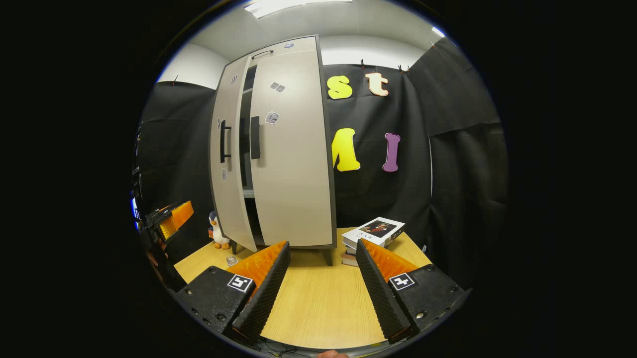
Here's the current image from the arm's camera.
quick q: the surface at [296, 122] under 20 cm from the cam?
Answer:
No
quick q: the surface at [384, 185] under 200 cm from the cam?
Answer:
Yes
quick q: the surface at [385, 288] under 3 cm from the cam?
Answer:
No
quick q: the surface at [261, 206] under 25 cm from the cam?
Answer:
No
